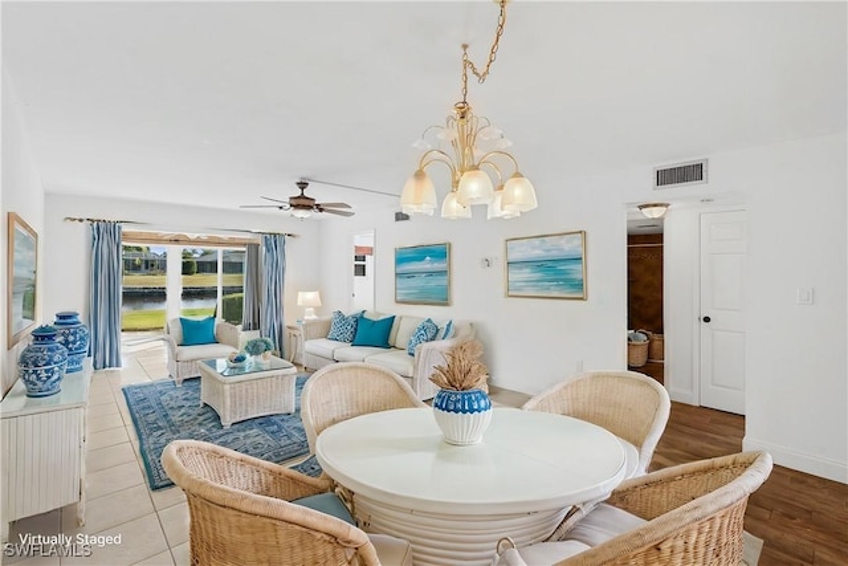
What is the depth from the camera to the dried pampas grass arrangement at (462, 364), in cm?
155.4
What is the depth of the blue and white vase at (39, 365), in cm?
229.1
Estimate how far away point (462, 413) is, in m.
1.509
